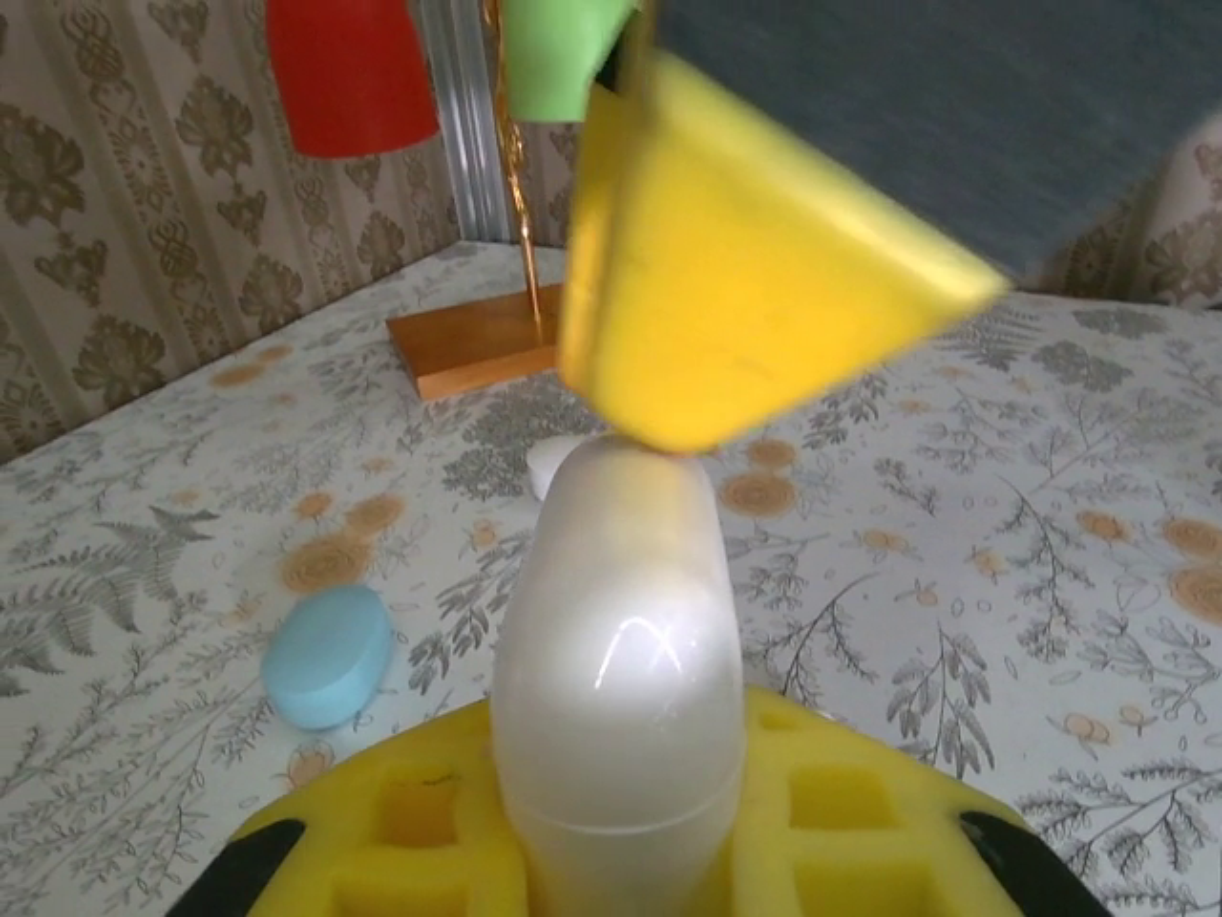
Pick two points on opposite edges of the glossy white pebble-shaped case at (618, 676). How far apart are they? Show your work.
Physical size: about 2.0 cm
Opposite edges: (493, 676), (743, 676)
Size in the image = 743 - 493 = 250 px
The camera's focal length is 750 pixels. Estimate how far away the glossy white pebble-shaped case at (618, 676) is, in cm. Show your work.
Depth = focal length * physical size / size in the image = 750 * 2.0 / 250 = 6.0 cm
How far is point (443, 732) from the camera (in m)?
0.08
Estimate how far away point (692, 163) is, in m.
0.06
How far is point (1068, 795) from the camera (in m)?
0.24
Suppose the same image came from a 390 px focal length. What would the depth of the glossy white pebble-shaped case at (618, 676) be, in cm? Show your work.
Depth = focal length * physical size / size in the image = 390 * 2.0 / 250 = 3.1 cm
